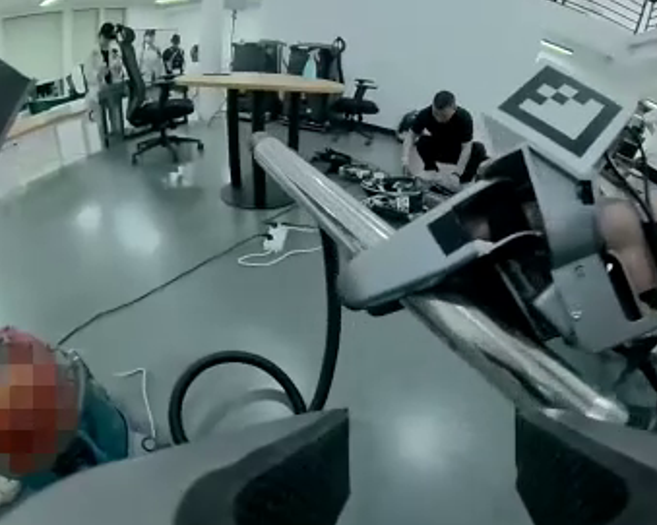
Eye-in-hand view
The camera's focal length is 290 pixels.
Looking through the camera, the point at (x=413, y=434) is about 80.4cm away.
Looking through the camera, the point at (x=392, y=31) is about 313.5cm away.
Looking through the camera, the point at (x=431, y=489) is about 66.7cm away.
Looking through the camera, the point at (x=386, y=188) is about 206.9cm away.
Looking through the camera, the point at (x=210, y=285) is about 133.0cm away.
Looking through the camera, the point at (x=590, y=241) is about 9.7cm away.
